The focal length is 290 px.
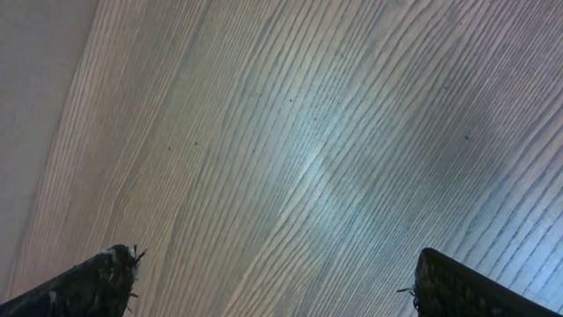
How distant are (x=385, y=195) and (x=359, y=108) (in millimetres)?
95

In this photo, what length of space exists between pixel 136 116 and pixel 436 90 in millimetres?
369

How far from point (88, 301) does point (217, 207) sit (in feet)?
0.962

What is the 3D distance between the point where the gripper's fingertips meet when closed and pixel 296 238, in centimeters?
24.6

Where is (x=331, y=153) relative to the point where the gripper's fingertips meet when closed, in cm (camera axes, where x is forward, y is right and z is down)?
(21.9, 5.7, -3.9)

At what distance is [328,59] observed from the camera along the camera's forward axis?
307 millimetres

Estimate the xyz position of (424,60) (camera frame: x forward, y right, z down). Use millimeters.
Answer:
(278, 143, -95)

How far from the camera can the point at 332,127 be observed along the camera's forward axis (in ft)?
1.019

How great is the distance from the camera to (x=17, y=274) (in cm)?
49.9

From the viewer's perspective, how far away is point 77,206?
44.1 centimetres

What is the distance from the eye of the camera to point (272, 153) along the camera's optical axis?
334 mm

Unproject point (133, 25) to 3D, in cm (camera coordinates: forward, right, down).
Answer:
(38.4, -19.8, -17.8)

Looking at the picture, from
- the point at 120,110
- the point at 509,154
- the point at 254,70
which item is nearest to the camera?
the point at 509,154

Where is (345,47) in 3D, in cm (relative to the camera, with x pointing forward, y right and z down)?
(30.1, 7.0, -11.5)

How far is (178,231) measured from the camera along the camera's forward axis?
0.385 meters

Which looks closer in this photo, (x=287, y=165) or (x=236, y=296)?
(x=287, y=165)

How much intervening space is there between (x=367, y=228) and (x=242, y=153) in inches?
6.53

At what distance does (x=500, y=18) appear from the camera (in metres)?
0.257

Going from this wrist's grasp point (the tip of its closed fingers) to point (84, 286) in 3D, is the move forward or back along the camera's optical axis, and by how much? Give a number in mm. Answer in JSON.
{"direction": "back", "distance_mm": 25}

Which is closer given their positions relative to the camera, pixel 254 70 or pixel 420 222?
pixel 420 222

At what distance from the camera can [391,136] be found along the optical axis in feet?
0.960

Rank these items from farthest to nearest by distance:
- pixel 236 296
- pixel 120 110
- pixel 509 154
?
pixel 120 110
pixel 236 296
pixel 509 154

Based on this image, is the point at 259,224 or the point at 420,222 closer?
the point at 420,222

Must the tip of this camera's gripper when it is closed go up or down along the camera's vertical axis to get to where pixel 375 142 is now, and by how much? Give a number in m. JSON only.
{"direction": "up", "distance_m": 0.051}

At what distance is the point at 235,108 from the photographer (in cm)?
34.5

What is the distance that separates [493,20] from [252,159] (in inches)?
10.78

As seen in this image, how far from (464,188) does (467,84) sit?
0.100 meters
